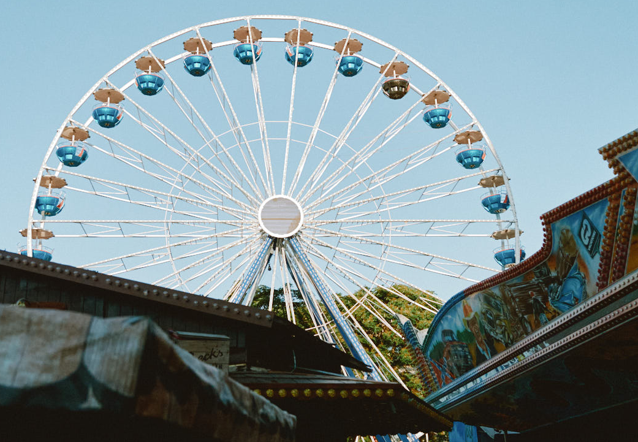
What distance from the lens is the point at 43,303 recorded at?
23.2 ft

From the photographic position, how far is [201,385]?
2688 mm

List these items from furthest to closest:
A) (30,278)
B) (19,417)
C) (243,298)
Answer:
(243,298)
(30,278)
(19,417)

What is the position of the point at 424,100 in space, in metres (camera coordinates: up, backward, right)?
(3.94, -21.70, 3.44)

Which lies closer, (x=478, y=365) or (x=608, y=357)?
(x=608, y=357)

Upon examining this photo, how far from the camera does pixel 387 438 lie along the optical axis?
77.4 ft

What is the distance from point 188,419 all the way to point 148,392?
12.6 inches

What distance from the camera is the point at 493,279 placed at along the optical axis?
12919 millimetres

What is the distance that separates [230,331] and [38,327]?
20.5 feet

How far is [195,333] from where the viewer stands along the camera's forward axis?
7985 millimetres

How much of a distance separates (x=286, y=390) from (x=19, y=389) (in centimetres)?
570

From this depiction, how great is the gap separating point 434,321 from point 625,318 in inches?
360

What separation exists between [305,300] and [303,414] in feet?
37.8

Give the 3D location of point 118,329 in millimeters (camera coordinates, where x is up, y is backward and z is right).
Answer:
(-375, -2290, -693)

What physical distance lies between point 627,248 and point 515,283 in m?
3.50

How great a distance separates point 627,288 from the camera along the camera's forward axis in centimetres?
827

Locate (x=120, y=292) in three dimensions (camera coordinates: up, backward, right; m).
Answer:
(-0.87, -8.04, -2.41)

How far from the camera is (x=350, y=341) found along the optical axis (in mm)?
17925

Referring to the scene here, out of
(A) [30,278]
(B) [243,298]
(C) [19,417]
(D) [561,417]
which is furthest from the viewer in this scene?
(B) [243,298]

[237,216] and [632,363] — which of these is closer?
[632,363]

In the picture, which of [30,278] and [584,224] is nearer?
[30,278]

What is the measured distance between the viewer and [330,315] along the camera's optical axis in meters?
19.6

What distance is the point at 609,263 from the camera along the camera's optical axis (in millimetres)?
9330
